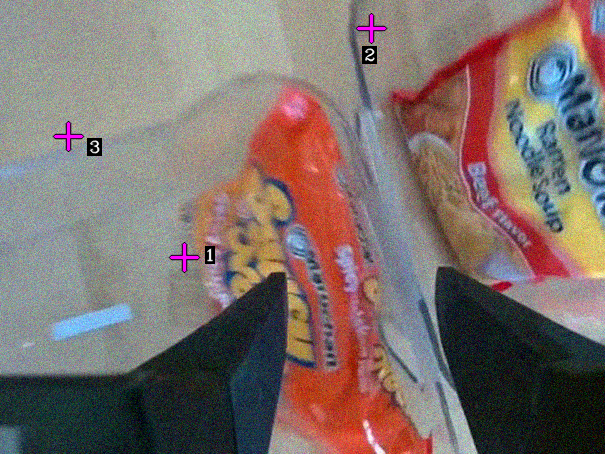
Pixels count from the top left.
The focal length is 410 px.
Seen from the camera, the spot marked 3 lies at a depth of 22.0 centimeters.
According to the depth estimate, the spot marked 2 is 24.8 centimeters from the camera.
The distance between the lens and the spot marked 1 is 22.5 centimeters.
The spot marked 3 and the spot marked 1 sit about 8.8 centimeters from each other.
